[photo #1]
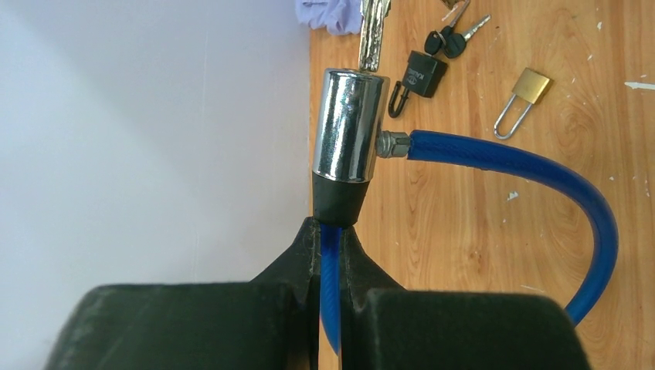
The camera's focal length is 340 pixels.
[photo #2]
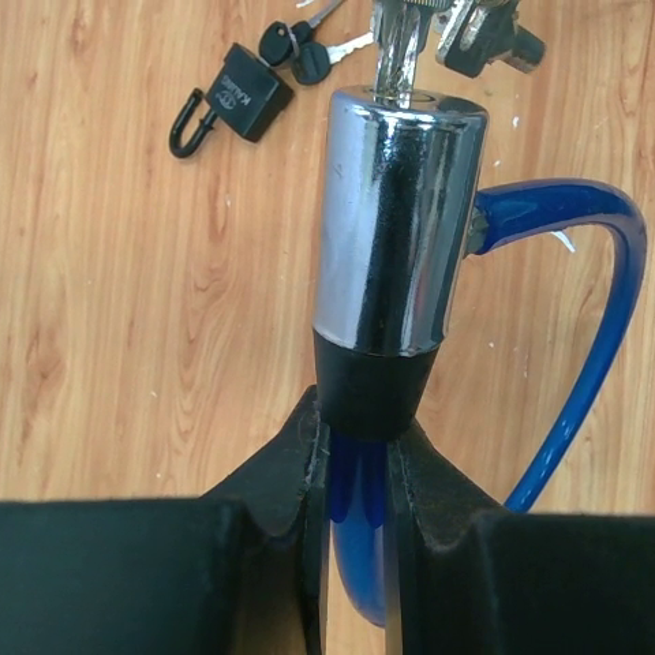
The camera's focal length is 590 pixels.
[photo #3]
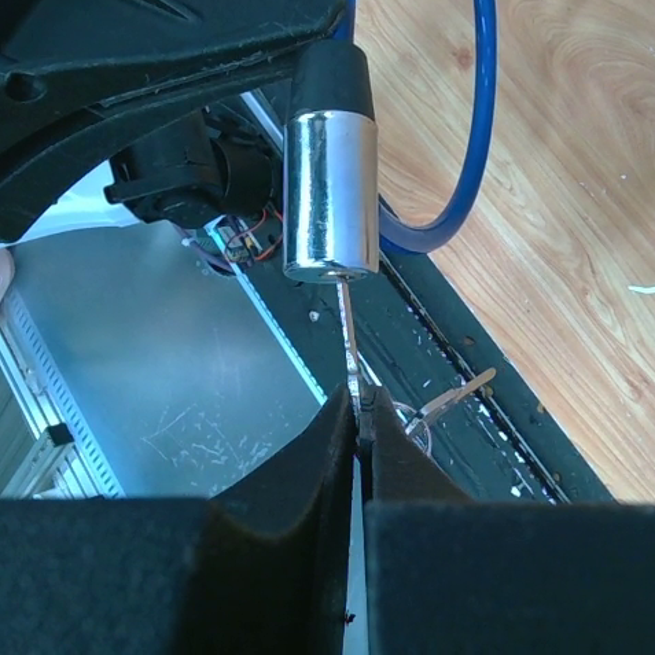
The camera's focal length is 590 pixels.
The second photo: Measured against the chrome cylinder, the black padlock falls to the left in the image.
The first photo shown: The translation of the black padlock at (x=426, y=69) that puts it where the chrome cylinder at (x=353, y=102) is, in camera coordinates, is 11.4 centimeters to the left, 12.4 centimeters down and 31.5 centimeters back.
